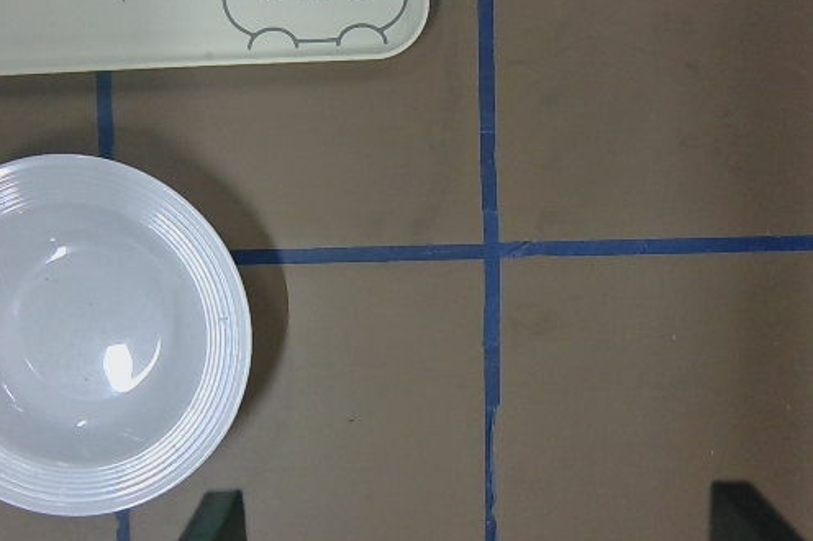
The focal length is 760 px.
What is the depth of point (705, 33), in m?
0.487
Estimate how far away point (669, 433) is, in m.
0.505
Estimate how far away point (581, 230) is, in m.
0.495
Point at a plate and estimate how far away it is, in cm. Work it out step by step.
Location: (72, 333)
Endpoints: (69, 156), (69, 513)
Apparent size = 513 - 156 = 357 px
Actual size ≈ 22.4 cm
Distance = focal length × actual size / apparent size = 760 × 22.4 / 357 = 47.7 cm
